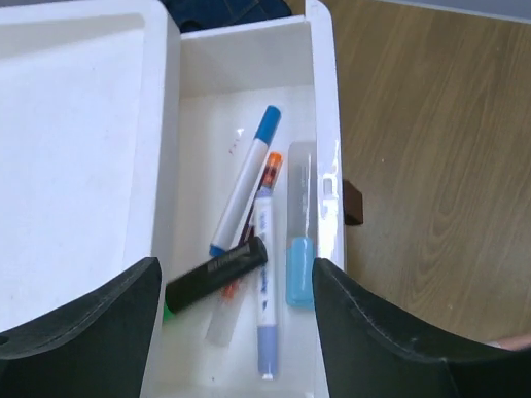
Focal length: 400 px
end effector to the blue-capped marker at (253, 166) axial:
5.5 inches.
